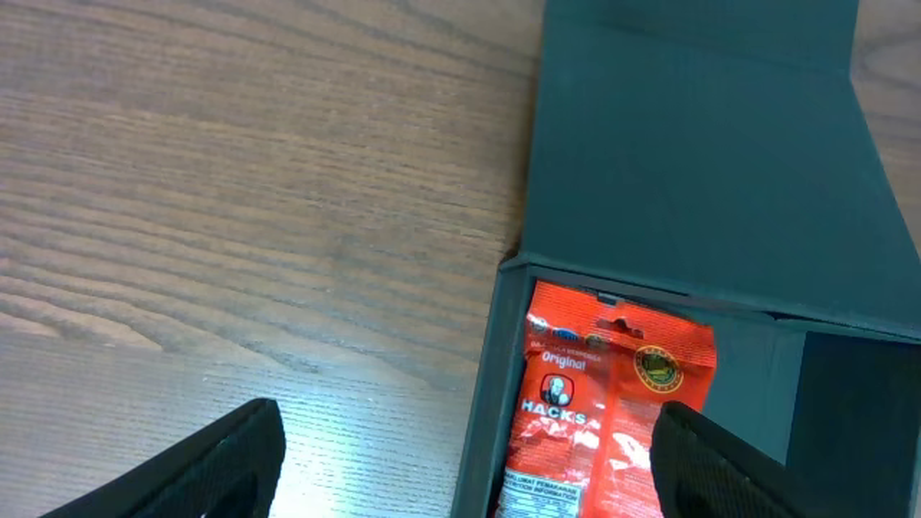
[request] Robot, how far are your fingertips from the lid (centimeters)? No need to be exact.
[reply] 20 cm in a straight line.
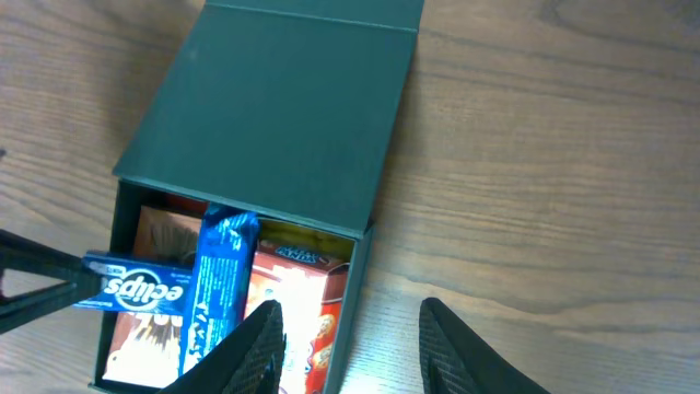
[request] Robot, how far are your fingertips from the lid at (260, 140) (centimeters)? No need to be exact.
[reply] 20 cm in a straight line.
